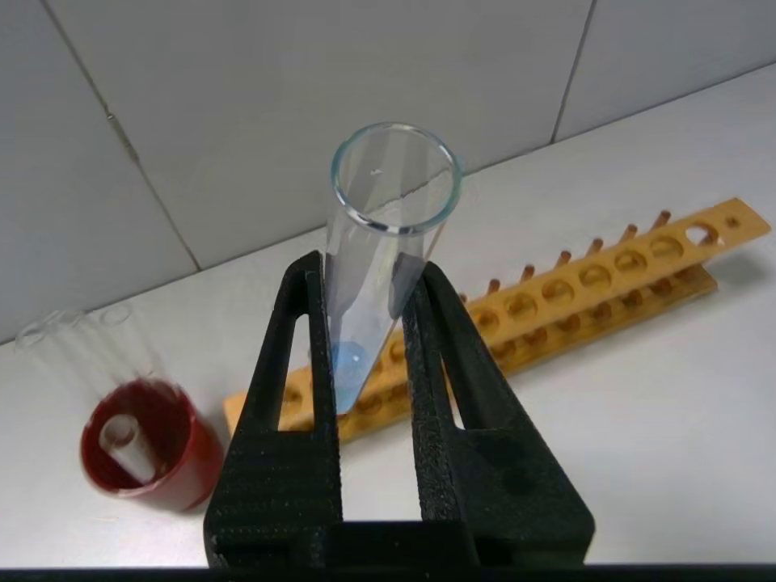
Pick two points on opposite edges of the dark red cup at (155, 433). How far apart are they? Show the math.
Physical span ≈ 7.8 cm
Edge pixels: (138, 500), (169, 384)
Span in pixels = √((169 − 138)² + (500 − 384)²) = 120 px
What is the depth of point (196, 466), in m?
0.364
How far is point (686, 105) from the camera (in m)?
0.567
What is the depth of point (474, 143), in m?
0.524
